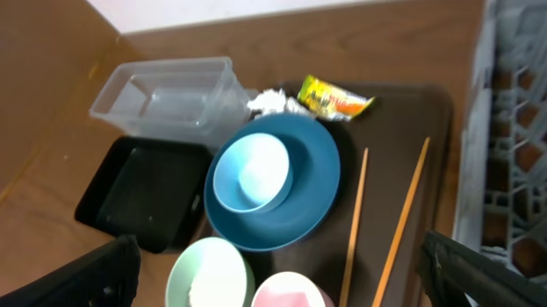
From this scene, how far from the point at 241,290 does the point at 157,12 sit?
78.1 cm

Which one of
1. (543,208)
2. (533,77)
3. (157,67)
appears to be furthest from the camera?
(157,67)

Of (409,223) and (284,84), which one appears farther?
(284,84)

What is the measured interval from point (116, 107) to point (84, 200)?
0.201m

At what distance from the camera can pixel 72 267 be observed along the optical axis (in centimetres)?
7.2

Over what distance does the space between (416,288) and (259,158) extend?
0.870 ft

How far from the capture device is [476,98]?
0.290m

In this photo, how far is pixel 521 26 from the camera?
0.356 m

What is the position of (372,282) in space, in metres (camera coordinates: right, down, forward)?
(0.112, 0.146, 0.319)

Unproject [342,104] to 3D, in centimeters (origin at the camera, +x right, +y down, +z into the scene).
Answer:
(10.5, -7.4, 43.2)

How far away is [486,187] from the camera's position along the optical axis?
0.310 meters

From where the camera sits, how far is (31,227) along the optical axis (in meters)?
0.646

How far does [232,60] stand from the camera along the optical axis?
0.630 meters

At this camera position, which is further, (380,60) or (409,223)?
(380,60)

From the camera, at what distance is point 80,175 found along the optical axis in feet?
2.168

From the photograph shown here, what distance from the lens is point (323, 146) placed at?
39.2 centimetres

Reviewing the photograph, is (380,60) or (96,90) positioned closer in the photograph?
(380,60)

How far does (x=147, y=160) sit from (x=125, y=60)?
440mm

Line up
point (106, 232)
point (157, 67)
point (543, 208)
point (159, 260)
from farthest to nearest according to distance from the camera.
point (157, 67)
point (106, 232)
point (159, 260)
point (543, 208)

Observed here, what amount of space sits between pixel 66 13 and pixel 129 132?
0.545m

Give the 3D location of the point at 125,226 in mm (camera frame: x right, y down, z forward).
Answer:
(-273, 135, 522)

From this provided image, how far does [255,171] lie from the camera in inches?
17.62

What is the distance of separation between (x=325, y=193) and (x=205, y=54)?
48.6 centimetres
